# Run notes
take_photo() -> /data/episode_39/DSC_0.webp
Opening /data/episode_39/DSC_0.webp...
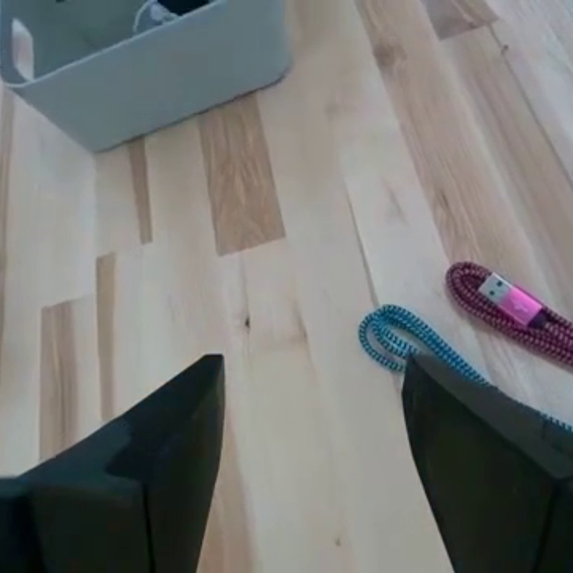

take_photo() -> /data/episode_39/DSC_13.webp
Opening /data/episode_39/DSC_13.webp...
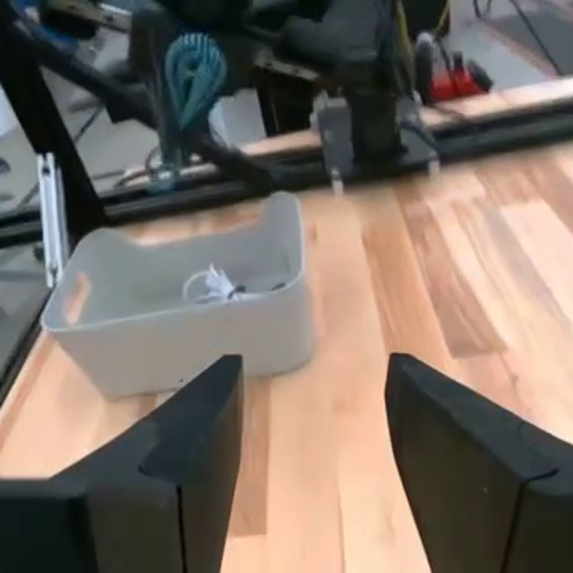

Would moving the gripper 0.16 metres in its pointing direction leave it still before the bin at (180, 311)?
Yes.

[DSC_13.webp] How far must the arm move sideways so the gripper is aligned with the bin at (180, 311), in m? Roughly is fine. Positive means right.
-0.07

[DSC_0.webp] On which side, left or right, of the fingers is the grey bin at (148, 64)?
left

